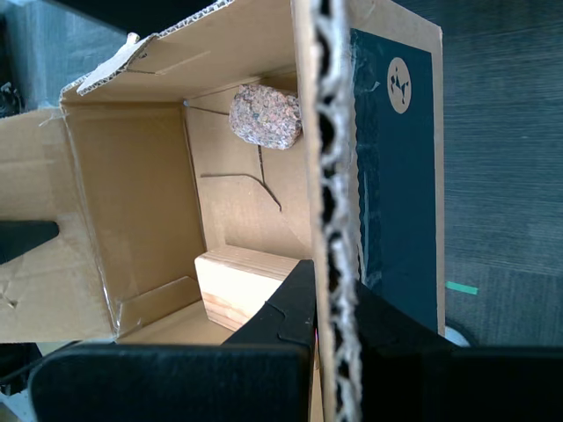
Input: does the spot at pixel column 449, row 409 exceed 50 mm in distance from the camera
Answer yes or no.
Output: No
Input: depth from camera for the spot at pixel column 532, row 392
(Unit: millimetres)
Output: 36
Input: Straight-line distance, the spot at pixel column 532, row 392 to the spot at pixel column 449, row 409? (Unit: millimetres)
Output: 9
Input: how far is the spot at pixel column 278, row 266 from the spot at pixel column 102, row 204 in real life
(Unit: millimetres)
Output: 143
